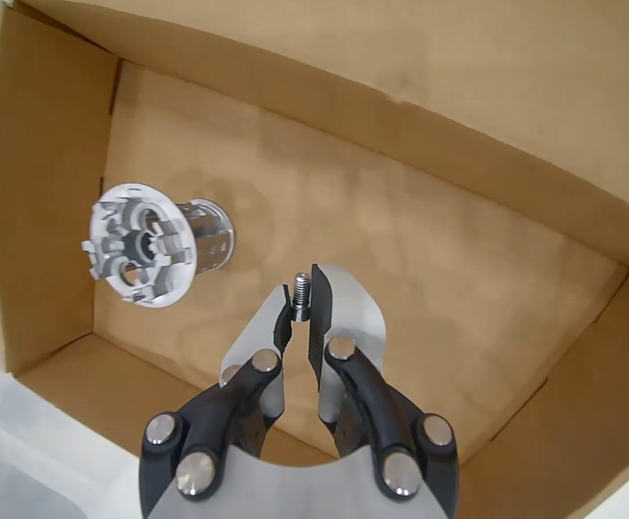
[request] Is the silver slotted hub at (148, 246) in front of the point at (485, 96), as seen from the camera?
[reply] No
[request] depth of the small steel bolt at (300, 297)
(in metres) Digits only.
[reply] 0.111
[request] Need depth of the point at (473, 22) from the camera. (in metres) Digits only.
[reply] 0.074
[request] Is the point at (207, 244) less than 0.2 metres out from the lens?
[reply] Yes
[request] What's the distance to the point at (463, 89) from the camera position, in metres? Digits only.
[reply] 0.081
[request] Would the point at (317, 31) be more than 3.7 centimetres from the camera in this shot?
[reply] Yes
